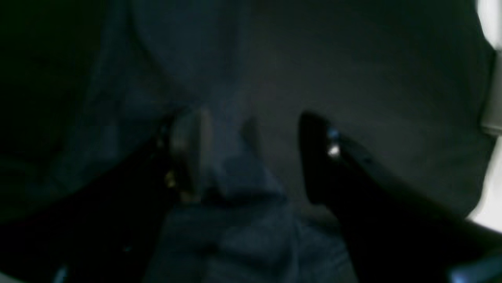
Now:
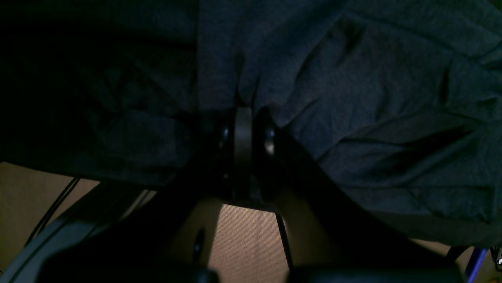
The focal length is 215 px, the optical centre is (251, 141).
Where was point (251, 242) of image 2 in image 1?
out of view
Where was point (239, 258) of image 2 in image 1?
out of view
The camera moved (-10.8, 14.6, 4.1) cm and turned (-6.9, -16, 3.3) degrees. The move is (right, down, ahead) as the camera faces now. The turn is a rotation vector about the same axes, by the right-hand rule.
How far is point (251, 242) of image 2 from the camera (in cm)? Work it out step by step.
Match in image 1: out of view, so can't triangulate
Depth ~ 111.6 cm
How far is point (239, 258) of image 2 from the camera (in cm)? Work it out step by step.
Match in image 1: out of view, so can't triangulate
Depth ~ 114.1 cm
